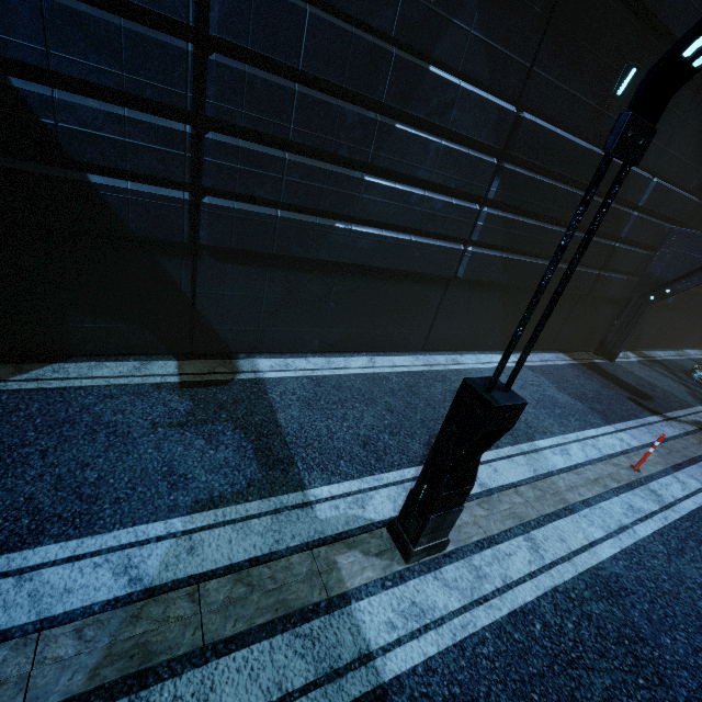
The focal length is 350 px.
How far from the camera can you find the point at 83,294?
5.79 m

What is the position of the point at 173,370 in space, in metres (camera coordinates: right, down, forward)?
(-3.33, 0.36, 6.60)

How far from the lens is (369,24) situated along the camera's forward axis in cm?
554

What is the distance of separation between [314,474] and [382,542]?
4.42 feet

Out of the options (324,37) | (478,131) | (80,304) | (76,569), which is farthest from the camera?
(478,131)

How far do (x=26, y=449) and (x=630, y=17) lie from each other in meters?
13.3

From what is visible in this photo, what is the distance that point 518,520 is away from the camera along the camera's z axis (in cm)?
539

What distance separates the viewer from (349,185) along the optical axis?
6496mm

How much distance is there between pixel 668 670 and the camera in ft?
13.1

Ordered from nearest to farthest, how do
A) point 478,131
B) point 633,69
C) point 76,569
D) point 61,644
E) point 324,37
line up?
point 61,644, point 76,569, point 324,37, point 478,131, point 633,69

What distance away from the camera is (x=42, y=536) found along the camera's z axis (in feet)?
12.0

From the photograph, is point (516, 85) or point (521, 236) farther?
point (521, 236)

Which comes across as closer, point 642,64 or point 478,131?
point 478,131

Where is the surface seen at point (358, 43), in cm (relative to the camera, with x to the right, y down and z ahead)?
(11, -476, 543)

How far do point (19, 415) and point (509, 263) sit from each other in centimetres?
1043

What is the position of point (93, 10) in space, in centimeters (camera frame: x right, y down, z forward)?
(-307, -406, 419)

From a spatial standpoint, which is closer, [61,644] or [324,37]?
[61,644]

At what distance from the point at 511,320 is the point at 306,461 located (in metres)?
8.45

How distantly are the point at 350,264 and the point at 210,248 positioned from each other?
277 cm

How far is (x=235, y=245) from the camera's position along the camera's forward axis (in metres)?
6.18

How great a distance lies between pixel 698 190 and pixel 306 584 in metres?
16.4

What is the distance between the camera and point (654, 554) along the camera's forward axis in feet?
18.0

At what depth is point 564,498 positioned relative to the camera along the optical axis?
20.0 feet
